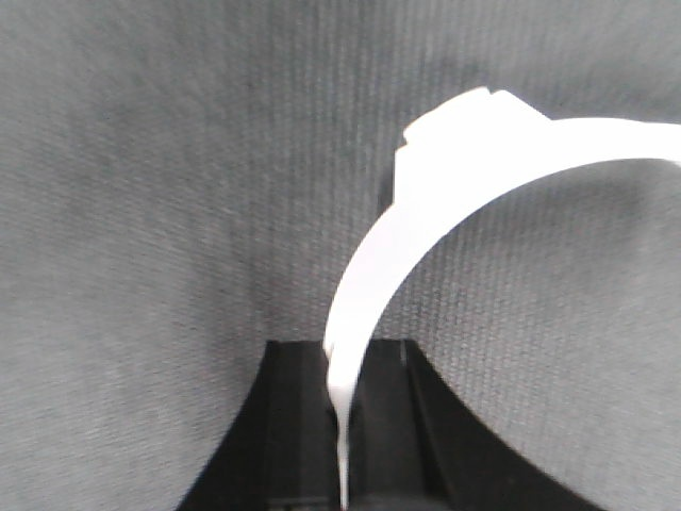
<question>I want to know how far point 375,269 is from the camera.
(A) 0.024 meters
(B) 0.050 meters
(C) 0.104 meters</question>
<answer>C</answer>
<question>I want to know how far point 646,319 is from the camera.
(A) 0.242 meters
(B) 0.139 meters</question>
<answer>B</answer>
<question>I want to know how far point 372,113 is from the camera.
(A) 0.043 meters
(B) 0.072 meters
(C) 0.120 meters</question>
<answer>C</answer>
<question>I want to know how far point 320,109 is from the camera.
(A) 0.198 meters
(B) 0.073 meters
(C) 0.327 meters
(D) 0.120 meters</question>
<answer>D</answer>
